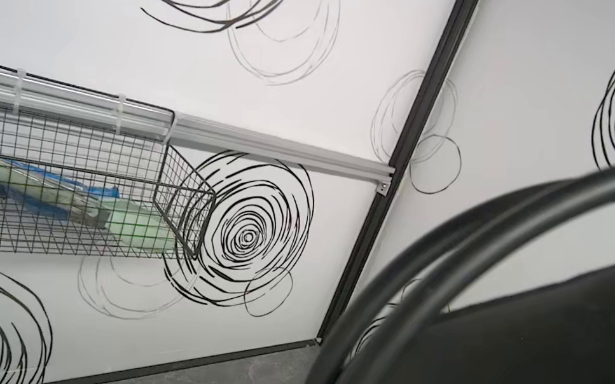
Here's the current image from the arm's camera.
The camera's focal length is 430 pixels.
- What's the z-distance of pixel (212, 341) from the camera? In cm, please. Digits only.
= 83.3
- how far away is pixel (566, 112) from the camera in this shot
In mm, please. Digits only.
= 738
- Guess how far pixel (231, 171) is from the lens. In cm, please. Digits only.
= 72.5
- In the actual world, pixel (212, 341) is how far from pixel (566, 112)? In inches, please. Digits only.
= 29.5
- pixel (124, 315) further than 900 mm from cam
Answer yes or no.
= no
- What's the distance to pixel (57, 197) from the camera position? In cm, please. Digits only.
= 38.9
